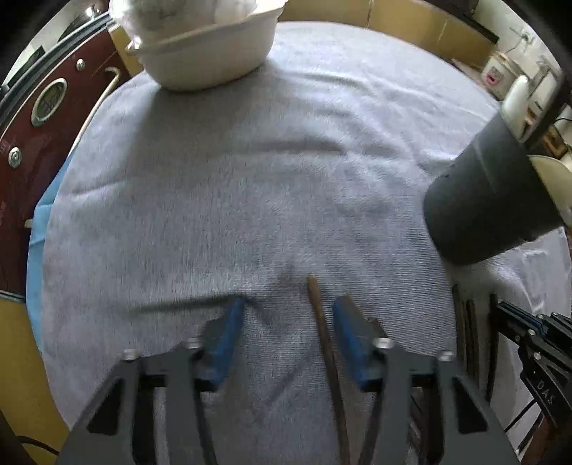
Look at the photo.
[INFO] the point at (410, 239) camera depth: 0.132 metres
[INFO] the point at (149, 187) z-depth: 0.143 metres
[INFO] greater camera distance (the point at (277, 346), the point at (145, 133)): The point at (145, 133)
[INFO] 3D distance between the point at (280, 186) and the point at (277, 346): 0.100 metres
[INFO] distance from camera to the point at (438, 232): 0.123 metres
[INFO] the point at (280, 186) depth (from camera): 0.142 metres
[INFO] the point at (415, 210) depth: 0.138 metres
